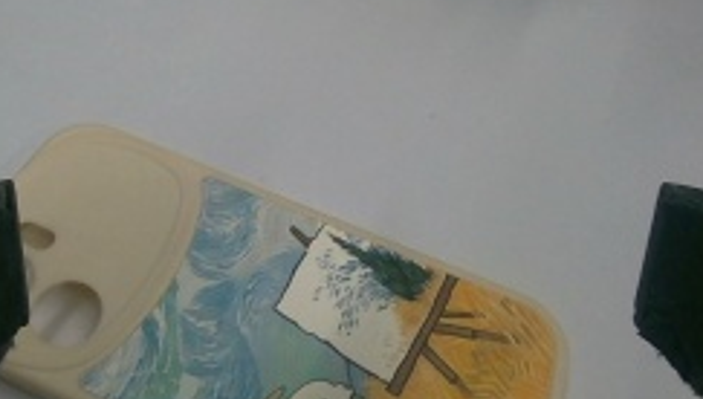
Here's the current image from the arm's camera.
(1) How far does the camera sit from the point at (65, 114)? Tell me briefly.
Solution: Depth: 22 cm.
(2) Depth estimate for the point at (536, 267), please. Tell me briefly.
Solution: 22 cm or so.
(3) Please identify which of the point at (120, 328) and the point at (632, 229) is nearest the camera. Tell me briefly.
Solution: the point at (120, 328)
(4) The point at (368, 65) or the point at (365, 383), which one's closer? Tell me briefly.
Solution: Closer: the point at (365, 383)
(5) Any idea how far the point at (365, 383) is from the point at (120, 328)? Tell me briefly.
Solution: Straight line: 7 cm.
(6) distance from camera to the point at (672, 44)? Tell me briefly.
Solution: Looks like 30 cm.
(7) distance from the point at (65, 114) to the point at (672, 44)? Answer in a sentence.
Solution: My estimate is 27 cm.
